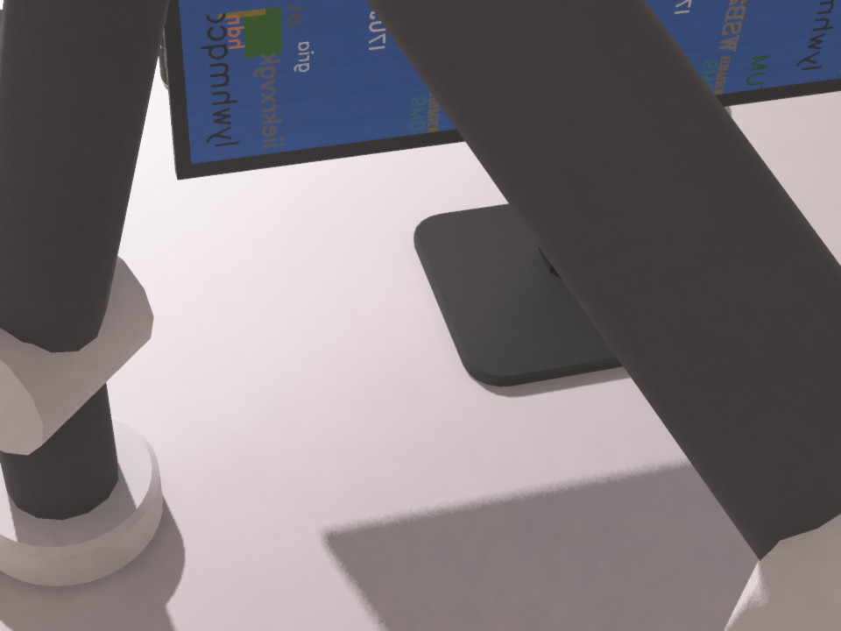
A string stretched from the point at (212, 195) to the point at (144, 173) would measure 5.7 cm.
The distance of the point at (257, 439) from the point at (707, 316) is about 57.8 cm.
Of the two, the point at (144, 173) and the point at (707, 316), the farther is the point at (144, 173).
